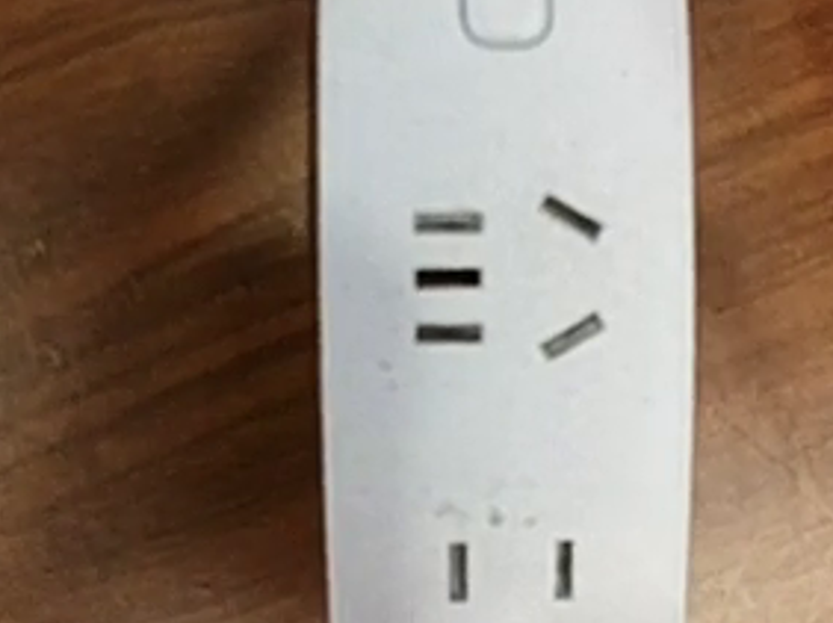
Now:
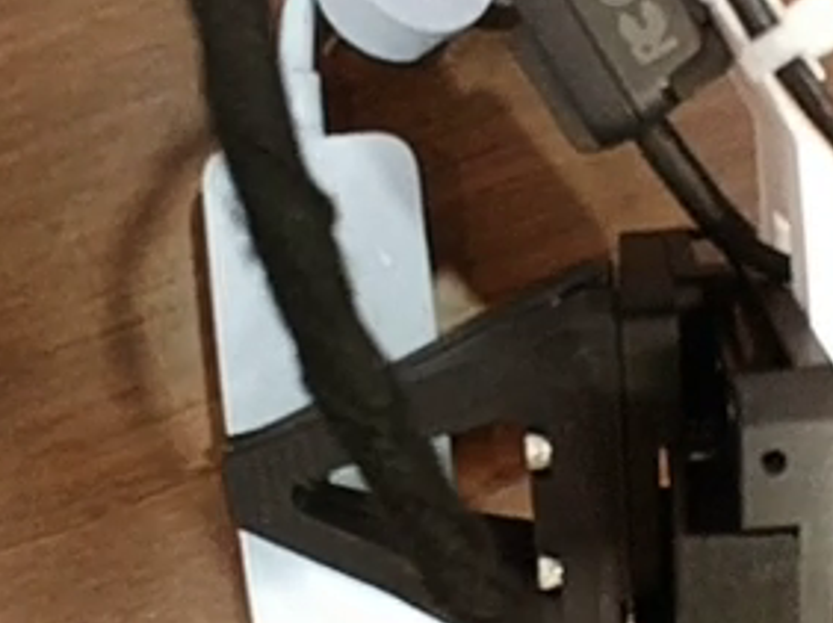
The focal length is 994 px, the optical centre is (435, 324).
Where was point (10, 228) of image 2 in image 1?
out of view
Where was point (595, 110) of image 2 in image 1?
moved
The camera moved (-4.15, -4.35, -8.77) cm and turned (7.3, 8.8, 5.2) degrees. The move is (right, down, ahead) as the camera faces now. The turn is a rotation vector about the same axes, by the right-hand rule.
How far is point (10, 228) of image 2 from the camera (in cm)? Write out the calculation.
Same point in image 1: out of view, so can't triangulate
Depth ≈ 20.8 cm
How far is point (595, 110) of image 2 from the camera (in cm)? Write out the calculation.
Same point in image 1: it moved, so can't triangulate
Depth ≈ 13.2 cm
